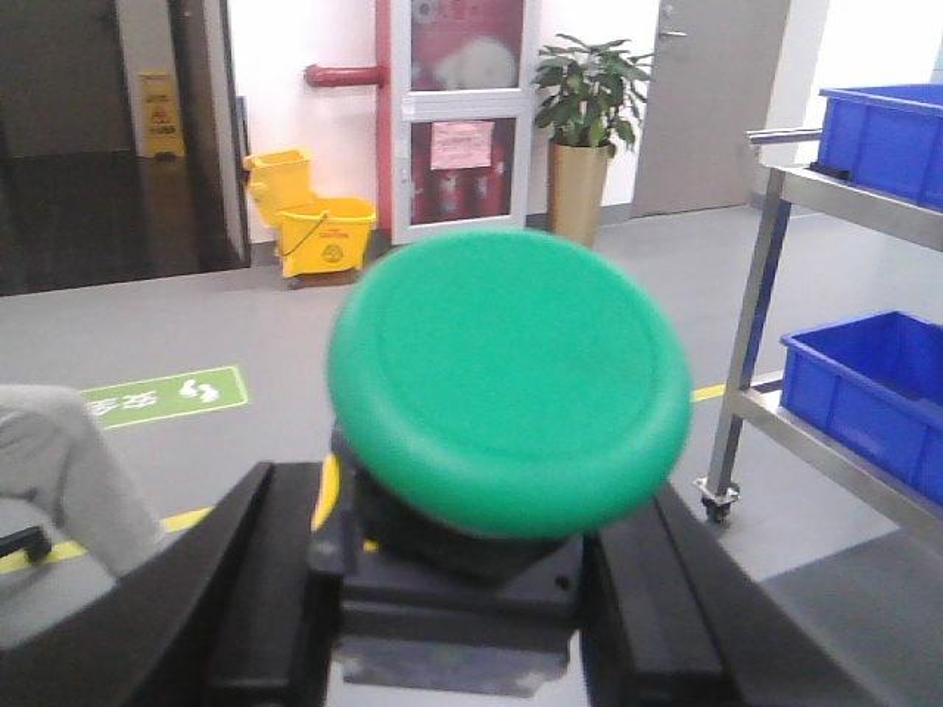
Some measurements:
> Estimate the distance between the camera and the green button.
3.3 inches.
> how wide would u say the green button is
1.6 inches.
